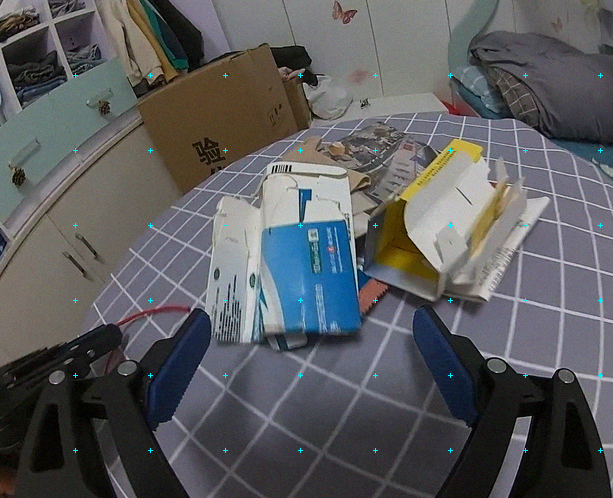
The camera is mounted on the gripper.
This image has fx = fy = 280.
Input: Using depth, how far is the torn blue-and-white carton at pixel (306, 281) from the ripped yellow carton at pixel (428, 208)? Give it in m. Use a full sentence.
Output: The ripped yellow carton at pixel (428, 208) lies at a distance from the torn blue-and-white carton at pixel (306, 281) of about 0.069 meters.
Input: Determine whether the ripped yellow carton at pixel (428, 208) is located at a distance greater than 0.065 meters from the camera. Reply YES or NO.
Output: YES
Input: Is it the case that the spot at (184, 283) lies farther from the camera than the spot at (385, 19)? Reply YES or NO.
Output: NO
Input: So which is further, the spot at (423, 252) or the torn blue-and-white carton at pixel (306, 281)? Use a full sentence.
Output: Between the spot at (423, 252) and the torn blue-and-white carton at pixel (306, 281), the more distant from the lens is the torn blue-and-white carton at pixel (306, 281).
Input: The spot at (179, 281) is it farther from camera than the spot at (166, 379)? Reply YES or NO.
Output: YES
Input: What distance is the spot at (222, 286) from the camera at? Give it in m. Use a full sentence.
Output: The range from the camera to the spot at (222, 286) is 0.162 meters.
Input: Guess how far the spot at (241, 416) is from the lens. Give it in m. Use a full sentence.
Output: The spot at (241, 416) has a depth from the camera of 0.128 meters.
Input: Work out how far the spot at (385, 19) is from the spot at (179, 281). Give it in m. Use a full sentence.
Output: As the crow flies, the spot at (385, 19) to the spot at (179, 281) is 1.420 meters.
